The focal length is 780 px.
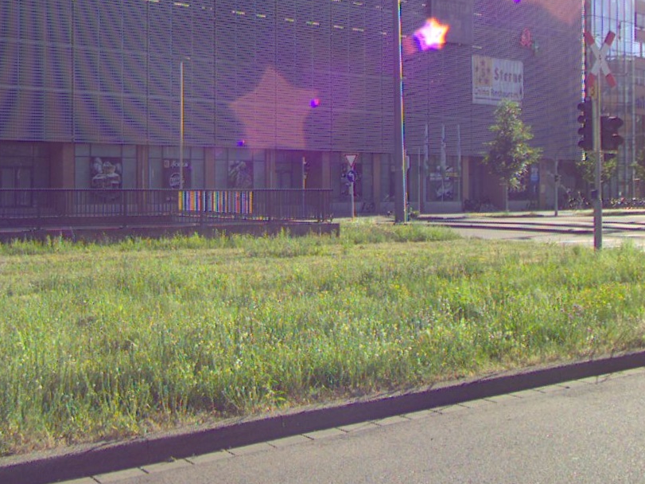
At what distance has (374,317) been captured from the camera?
26.9ft

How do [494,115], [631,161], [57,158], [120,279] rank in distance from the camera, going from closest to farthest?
1. [120,279]
2. [57,158]
3. [494,115]
4. [631,161]

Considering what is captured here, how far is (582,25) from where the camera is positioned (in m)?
18.8

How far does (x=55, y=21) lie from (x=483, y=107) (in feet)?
135

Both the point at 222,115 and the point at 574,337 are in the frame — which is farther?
the point at 222,115

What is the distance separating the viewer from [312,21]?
59098 mm

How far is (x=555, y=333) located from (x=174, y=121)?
45.5 metres

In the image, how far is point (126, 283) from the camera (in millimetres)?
10405

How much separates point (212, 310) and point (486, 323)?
2.82m

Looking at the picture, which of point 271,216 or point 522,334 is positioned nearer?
point 522,334

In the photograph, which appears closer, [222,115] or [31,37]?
[31,37]

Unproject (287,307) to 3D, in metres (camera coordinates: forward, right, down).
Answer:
(8.69, -0.41, 0.69)

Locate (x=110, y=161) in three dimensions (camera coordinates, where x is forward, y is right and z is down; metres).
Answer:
(48.94, -13.61, -4.94)

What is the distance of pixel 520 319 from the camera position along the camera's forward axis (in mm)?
8257

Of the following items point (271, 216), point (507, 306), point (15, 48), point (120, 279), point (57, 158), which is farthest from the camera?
point (57, 158)

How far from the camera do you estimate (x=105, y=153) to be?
4868 cm

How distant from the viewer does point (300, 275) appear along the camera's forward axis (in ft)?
40.5

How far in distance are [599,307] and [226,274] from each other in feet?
16.2

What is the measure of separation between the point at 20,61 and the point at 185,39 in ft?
39.6

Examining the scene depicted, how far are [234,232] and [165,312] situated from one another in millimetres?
13308

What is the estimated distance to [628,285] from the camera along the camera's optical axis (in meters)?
11.3

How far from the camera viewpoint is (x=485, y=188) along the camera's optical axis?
76349 millimetres

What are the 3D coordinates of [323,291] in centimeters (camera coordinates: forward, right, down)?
(1033, -3, 60)
